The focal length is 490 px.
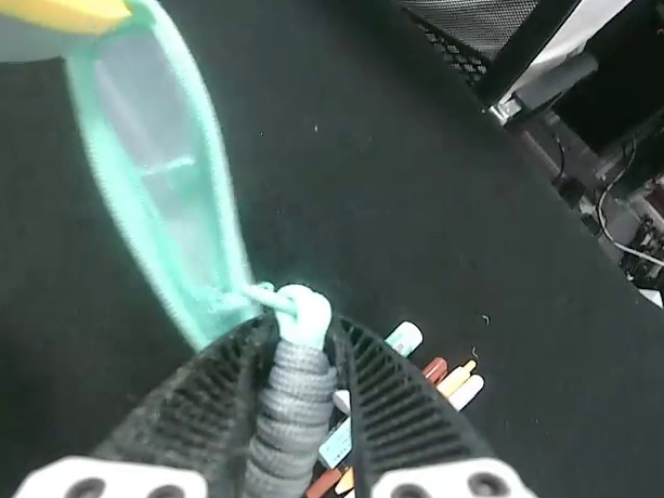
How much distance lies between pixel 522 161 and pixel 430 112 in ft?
0.346

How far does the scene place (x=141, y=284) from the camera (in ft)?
1.092

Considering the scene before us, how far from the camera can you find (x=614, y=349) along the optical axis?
439 millimetres

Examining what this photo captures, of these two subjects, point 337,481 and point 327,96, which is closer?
point 337,481

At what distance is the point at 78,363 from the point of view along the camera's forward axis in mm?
305

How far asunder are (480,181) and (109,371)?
0.346 meters

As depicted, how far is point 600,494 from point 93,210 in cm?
43.4

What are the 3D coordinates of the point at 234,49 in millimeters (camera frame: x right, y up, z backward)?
(-85, 174, -428)

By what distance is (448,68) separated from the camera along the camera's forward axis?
1.645ft

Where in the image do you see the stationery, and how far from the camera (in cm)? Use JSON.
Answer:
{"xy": [439, 368], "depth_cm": 37.1}

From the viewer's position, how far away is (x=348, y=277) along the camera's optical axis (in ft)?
1.257

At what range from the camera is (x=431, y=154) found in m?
0.454

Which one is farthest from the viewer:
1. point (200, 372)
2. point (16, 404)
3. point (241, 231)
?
point (241, 231)

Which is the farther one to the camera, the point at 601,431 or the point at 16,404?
the point at 601,431

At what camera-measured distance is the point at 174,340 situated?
32.7 centimetres

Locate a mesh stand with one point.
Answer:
[500,38]

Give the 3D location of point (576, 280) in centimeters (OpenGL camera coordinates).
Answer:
(22.4, -2.9, -45.3)

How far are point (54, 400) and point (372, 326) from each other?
0.701 ft

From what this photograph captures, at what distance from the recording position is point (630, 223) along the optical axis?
3.944ft
